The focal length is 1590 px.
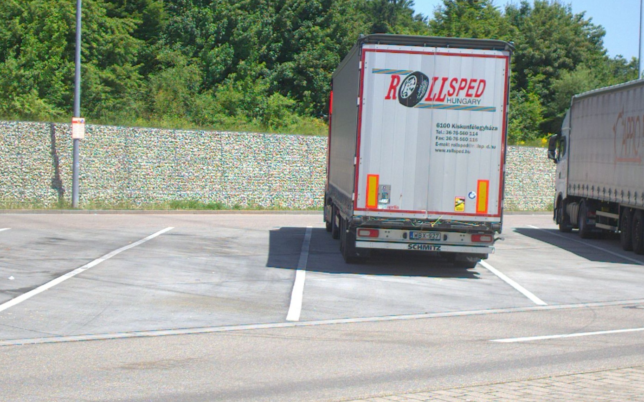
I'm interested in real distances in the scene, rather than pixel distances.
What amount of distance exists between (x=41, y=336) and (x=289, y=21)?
1724 inches

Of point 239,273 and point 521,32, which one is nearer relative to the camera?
point 239,273

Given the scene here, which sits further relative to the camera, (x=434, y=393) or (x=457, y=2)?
(x=457, y=2)

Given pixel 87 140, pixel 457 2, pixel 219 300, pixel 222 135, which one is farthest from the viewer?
pixel 457 2

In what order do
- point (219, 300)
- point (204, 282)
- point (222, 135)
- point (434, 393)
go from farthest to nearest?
point (222, 135)
point (204, 282)
point (219, 300)
point (434, 393)

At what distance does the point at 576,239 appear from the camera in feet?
134

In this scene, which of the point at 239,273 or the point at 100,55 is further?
the point at 100,55

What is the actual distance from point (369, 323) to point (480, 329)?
5.38ft

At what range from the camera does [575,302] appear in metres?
23.2

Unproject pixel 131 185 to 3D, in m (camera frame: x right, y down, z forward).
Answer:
(-5.98, -0.49, 50.02)

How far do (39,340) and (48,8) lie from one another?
36.5m

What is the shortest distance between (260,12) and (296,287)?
3539 centimetres

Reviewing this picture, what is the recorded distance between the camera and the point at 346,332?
17.4m

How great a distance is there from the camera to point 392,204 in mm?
26625

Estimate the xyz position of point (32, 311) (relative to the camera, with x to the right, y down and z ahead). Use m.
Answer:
(-3.41, 1.30, 18.75)

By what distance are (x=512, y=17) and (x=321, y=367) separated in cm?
5859

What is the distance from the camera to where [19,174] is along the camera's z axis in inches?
1855

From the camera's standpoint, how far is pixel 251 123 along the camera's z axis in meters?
56.7

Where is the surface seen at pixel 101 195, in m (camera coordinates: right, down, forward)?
(-6.80, -0.18, 49.05)

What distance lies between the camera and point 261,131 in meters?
54.2

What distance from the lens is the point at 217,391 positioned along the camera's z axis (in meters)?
11.8

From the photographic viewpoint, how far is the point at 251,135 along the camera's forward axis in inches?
2119

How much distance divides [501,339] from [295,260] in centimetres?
1316
